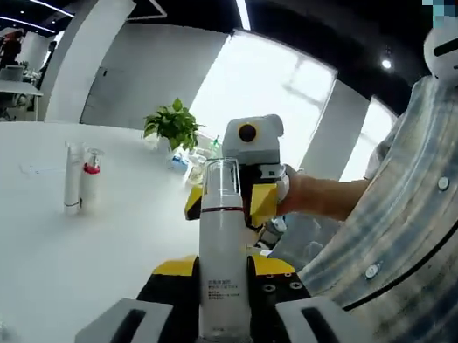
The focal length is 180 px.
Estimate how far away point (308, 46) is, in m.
2.115
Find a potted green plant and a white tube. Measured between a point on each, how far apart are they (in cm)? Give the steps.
Potted green plant: pixel (173, 123), depth ≈ 108.5 cm
White tube: pixel (224, 289), depth ≈ 7.8 cm
Difference across the image ≈ 45.9 cm
Depth difference = 108.5 - 7.8 = 100.7 cm
Distance = sqrt(difference across the image^2 + depth difference^2) = sqrt(45.9^2 + 100.7^2) = 110.7 cm
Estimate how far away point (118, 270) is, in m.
0.288
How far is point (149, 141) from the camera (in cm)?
136.3
